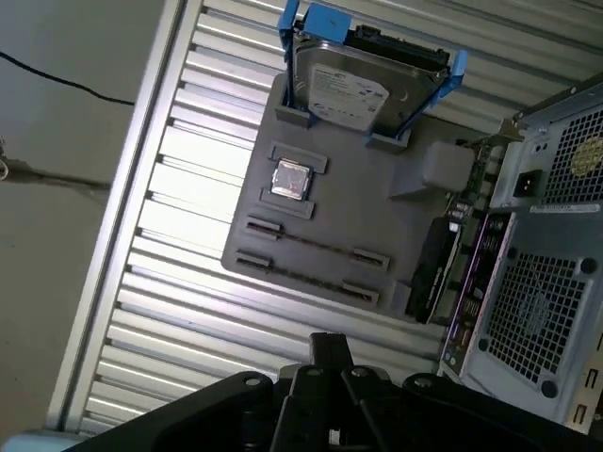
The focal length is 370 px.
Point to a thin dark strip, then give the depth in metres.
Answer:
(316,244), 0.374 metres

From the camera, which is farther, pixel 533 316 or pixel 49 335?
pixel 49 335

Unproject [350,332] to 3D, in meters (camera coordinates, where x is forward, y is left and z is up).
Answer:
(0.386, -0.050, -0.106)

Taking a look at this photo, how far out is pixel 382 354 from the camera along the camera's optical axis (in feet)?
1.268

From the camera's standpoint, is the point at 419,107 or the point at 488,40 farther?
the point at 488,40

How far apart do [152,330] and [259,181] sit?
0.190 meters

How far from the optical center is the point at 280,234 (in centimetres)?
36.8

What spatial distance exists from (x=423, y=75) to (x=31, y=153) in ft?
4.381

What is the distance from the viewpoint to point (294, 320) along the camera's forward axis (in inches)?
15.15

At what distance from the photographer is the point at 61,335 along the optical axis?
1.187 metres

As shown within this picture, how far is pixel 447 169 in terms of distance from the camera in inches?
9.45

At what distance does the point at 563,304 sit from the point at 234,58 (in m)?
0.357

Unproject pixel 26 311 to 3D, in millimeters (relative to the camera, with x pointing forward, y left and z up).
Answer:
(1187, 888, -261)

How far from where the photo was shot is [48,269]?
118.2cm

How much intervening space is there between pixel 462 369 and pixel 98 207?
3.842ft

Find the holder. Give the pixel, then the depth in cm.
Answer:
(377, 217), 37.5 cm

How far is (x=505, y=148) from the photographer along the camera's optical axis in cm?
38.1

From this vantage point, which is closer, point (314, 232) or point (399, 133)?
point (399, 133)

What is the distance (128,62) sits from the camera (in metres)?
1.172
